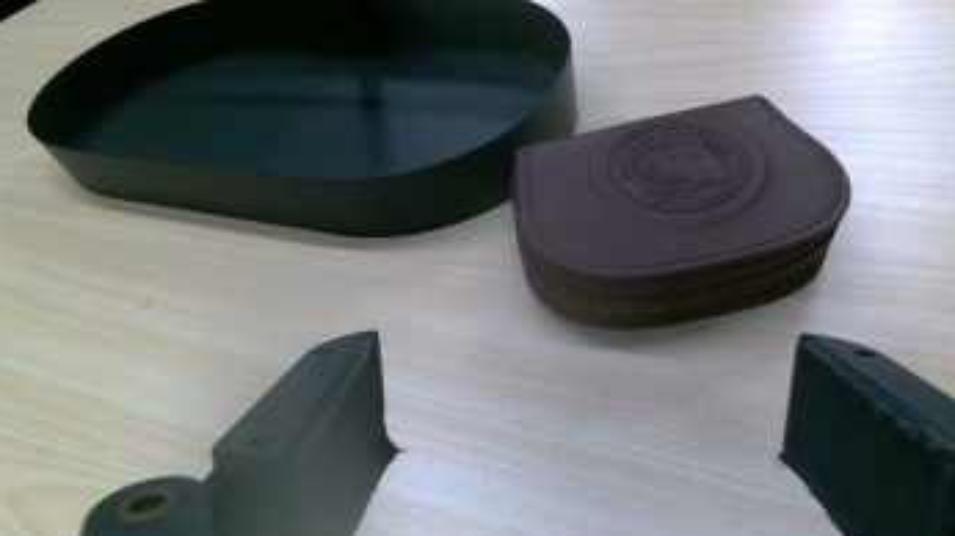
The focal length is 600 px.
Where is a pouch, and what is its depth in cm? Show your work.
Pixel: (680, 208)
Edge pixels: (519, 251), (849, 180)
Size in the image = sqrt((849 - 519)^2 + (251 - 180)^2) = 338 px
Physical size ≈ 10.8 cm
Distance = focal length * physical size / size in the image = 600 * 10.8 / 338 = 19.2 cm
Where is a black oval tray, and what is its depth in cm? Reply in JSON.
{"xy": [340, 117], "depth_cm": 30.8}
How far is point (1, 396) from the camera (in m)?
0.221
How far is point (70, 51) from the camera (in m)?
0.436
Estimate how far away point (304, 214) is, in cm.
24.8
